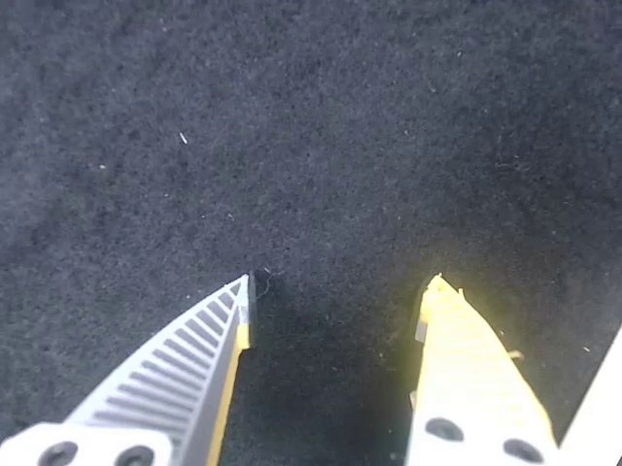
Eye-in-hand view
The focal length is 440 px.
What's the straight distance from the spot at pixel (298, 366) over to the spot at pixel (467, 312)?
A: 5 centimeters
B: 10 centimeters
C: 3 centimeters
D: 21 centimeters
-> A: 5 centimeters
Say the depth of the spot at pixel (469, 25).
A: 12 centimeters
B: 4 centimeters
C: 7 centimeters
-> A: 12 centimeters
Is distance camera to the spot at pixel (298, 366) smaller than 32 centimeters?
A: No
B: Yes
-> B: Yes
Work out how far the spot at pixel (467, 312) is from the camera's viewpoint.
A: 5 centimeters
B: 22 centimeters
C: 11 centimeters
-> C: 11 centimeters
need distance the spot at pixel (58, 415) to the spot at pixel (432, 296)
A: 3 centimeters
B: 5 centimeters
C: 7 centimeters
D: 11 centimeters
-> D: 11 centimeters
The spot at pixel (464, 112) — depth?
A: 13 centimeters
B: 27 centimeters
C: 6 centimeters
-> A: 13 centimeters
